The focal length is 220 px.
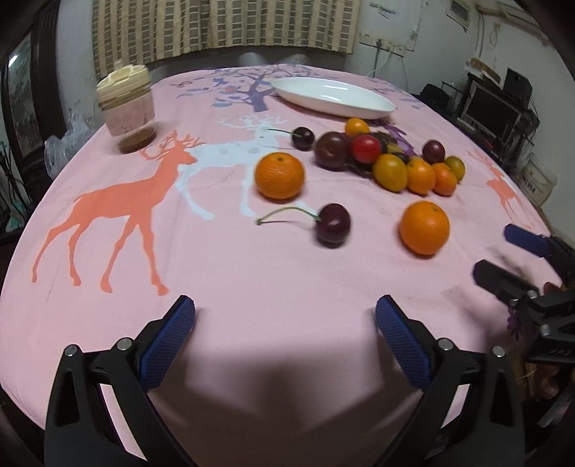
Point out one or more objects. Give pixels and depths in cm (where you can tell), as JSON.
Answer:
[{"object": "white oval plate", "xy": [334, 97]}, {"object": "lidded jar", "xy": [126, 108], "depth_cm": 19.2}, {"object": "dark cherry", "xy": [332, 225], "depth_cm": 15.0}, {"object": "pink deer tablecloth", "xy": [252, 287], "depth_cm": 13.6}]

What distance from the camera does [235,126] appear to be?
0.285m

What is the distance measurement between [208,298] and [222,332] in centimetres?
2.4

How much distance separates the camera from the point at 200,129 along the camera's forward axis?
0.906 feet

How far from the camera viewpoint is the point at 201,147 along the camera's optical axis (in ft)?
0.792

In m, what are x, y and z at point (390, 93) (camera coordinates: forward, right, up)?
(0.568, 0.357, 0.484)

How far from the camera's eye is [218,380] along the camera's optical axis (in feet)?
0.320

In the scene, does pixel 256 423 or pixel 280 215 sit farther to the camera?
pixel 280 215

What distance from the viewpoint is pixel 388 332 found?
0.095 meters

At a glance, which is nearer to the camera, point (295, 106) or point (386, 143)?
point (386, 143)

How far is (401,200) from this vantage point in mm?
202

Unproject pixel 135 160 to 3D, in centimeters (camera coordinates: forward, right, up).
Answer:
(22.7, -19.3, 9.8)

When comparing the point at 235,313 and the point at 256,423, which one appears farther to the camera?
the point at 235,313

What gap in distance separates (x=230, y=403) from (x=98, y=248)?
0.536 ft

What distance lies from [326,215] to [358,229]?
0.039m

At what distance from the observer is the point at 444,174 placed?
8.08 inches

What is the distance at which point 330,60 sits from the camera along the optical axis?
0.961m

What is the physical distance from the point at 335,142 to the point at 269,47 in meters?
1.139
